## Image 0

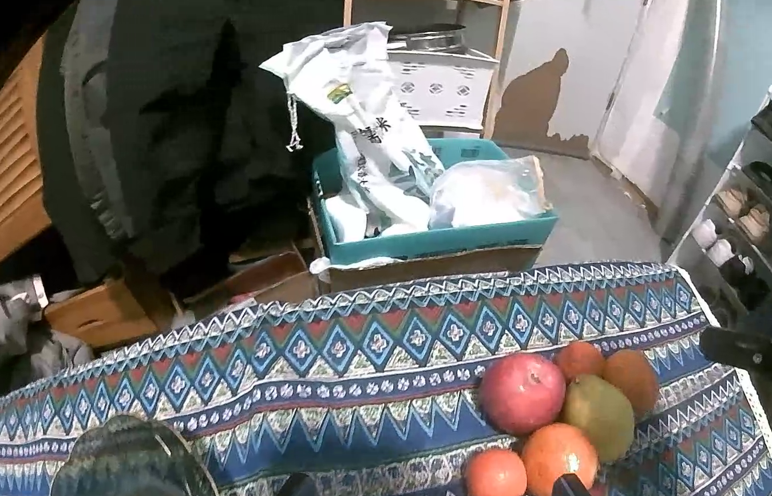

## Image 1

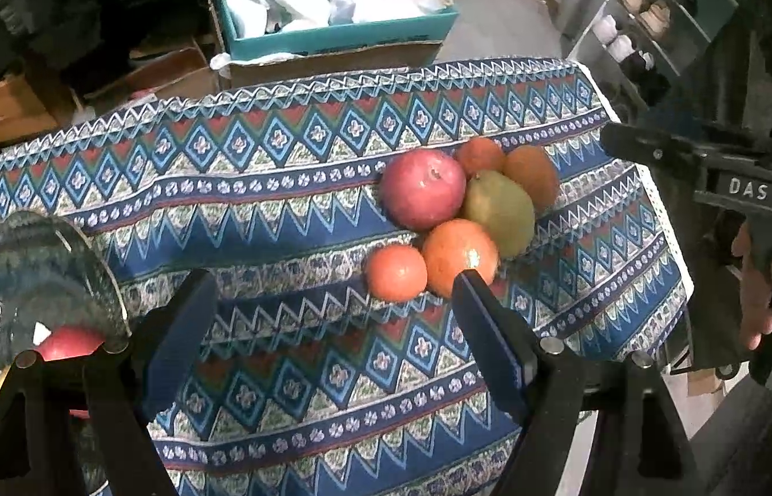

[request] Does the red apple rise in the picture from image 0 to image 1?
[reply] yes
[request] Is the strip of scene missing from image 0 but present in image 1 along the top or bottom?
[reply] bottom
